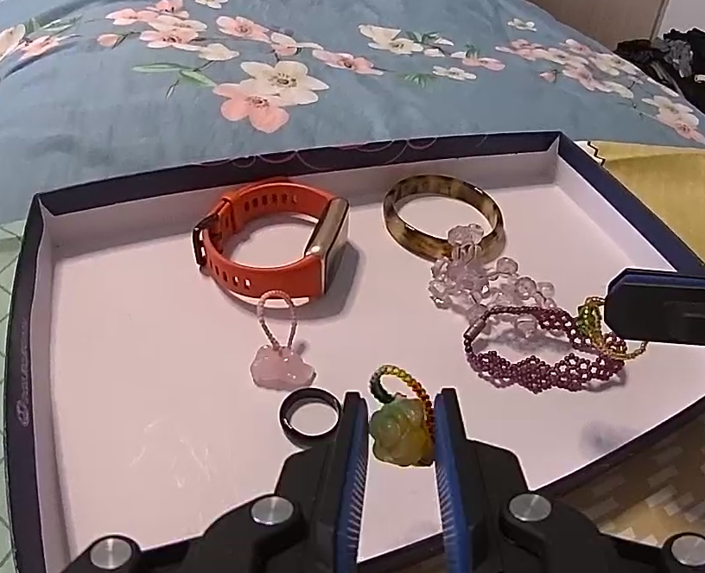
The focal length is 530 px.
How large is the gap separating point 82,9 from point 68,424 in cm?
69.3

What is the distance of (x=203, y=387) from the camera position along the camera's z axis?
0.620 feet

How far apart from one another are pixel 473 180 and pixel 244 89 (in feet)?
0.96

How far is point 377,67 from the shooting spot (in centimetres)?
64.0

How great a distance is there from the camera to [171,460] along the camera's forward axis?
0.17 meters

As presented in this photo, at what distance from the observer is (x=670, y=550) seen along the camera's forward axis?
2.51 inches

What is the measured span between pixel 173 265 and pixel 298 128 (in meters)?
0.27

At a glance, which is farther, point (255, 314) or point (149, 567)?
point (255, 314)

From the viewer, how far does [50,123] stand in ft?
1.33

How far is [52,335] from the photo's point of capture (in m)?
0.20

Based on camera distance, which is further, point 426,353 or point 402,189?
point 402,189

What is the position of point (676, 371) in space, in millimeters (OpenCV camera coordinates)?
(150, 41, 214)

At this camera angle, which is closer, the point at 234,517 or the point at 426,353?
the point at 234,517

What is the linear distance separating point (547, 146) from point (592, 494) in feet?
0.71

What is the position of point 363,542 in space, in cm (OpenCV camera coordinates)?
(0.2, 8.0, 15.4)

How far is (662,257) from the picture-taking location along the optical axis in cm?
25.1

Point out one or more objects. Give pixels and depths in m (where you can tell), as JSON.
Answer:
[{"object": "small yellow-green bead ring", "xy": [594, 325]}, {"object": "orange watch", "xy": [270, 246], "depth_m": 0.247}, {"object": "green charm ring", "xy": [400, 436]}, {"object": "floral quilt", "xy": [219, 60], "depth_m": 0.521}, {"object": "pink charm", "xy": [281, 363], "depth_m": 0.189}, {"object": "purple bead bracelet", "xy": [543, 359]}]

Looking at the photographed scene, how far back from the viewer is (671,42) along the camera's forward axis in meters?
1.38
